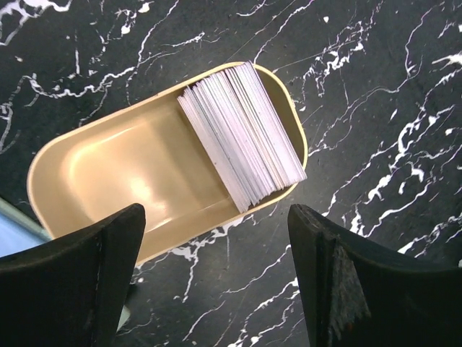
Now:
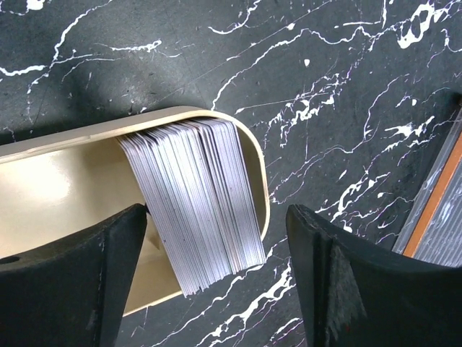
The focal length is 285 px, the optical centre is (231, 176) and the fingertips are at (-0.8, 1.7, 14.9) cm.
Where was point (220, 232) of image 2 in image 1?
[258, 151]
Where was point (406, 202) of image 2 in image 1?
out of view
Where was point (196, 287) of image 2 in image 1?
[247, 201]
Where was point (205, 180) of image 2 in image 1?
[237, 108]
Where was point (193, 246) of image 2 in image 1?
[238, 163]
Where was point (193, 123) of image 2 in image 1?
[224, 70]
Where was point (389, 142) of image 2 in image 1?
[442, 74]
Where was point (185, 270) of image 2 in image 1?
[236, 186]
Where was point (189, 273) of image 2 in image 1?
[239, 189]
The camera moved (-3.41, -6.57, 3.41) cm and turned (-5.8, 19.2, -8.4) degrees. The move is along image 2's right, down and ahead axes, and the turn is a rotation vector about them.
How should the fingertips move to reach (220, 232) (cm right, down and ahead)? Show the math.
Same point in image 1: (258, 151)
Lens distortion: small
Corrected for the turn = (258, 151) rotated by (5.8, -19.2, 8.4) degrees = (167, 118)
Parallax in y = 118 - 232 = -114 px
Pixels from centre = 118 - 176 = -58 px
Depth = (focal length * move down - pixels from centre * move ahead) / parallax = (285 * (-6.57) - (-58) * 3.41) / (-114) = (-1872.45 - (-197.78)) / (-114) = -1674.67 / (-114) = 14.7 cm
Right of the camera = (x - centre x) * depth / focal length = (220 - 231) * 14.7 / 285 = -0.6 cm
Down from the camera = (y - centre y) * depth / focal length = (232 - 176) * 14.7 / 285 = 2.9 cm
Offset = (right, down, depth) - fingertips = (-0.6, 2.9, 14.7) - (-0.8, 1.7, 14.9) = (0.2, 1.2, -0.2) cm
Would closing now pinch that exact spot? yes
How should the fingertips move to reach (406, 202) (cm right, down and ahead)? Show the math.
Same point in image 1: out of view, so can't triangulate
Depth ~ 29.7 cm
Right of the camera ~ 18.4 cm
Down from the camera ~ 2.7 cm
Offset = (right, down, depth) - fingertips = (18.4, 2.7, 29.7) - (-0.8, 1.7, 14.9) = (19.2, 1.0, 14.8) cm
Would closing now pinch that exact spot? no
